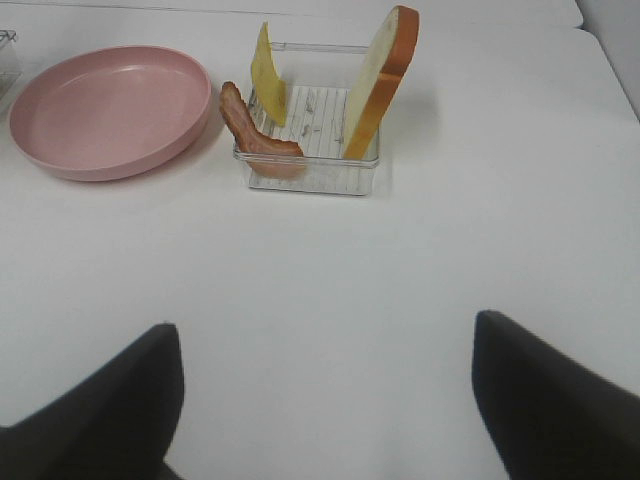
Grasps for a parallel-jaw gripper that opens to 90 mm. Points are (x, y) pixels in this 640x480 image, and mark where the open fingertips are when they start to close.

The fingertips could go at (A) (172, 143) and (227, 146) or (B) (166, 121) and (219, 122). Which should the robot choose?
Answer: B

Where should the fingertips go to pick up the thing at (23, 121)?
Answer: [[164, 108], [218, 136]]

